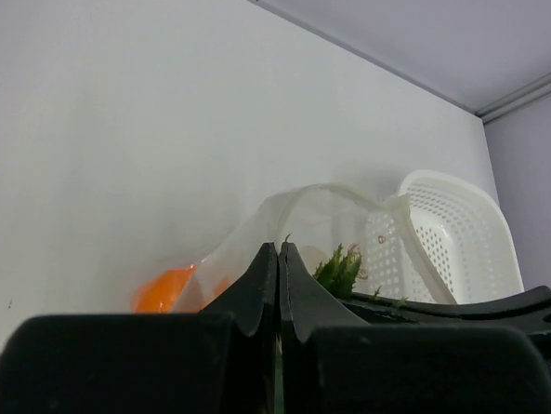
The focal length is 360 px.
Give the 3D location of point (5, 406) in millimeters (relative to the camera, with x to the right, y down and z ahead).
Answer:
(-23, 17, 30)

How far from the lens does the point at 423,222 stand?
55.6 cm

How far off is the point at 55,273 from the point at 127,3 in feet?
1.013

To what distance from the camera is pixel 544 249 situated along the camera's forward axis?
658 mm

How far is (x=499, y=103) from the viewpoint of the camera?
2.494ft

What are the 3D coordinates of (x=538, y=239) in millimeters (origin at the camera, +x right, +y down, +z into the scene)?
(490, 61, 668)

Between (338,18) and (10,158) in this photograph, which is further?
(338,18)

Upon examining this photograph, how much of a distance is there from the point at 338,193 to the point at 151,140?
8.72 inches

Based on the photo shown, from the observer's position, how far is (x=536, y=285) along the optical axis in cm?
65.7

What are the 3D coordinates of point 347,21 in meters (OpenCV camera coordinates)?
(0.114, -0.294, 0.572)

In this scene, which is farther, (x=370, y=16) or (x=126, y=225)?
(x=370, y=16)

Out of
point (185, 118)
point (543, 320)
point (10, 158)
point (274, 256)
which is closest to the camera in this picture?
point (274, 256)

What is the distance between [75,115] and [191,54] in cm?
16.0

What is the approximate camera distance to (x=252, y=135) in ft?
1.461

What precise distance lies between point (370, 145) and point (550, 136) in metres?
0.403

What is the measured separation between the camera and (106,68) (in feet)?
1.228

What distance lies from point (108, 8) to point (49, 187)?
8.52 inches

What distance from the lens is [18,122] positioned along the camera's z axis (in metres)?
0.317

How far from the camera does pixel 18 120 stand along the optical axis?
31.7cm

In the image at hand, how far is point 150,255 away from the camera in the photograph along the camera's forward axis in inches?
13.49

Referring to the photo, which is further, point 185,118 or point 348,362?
point 185,118

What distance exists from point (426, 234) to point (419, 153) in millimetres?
150

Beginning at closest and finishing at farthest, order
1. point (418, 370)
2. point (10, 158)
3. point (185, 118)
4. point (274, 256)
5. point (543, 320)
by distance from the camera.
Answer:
point (418, 370) < point (274, 256) < point (543, 320) < point (10, 158) < point (185, 118)
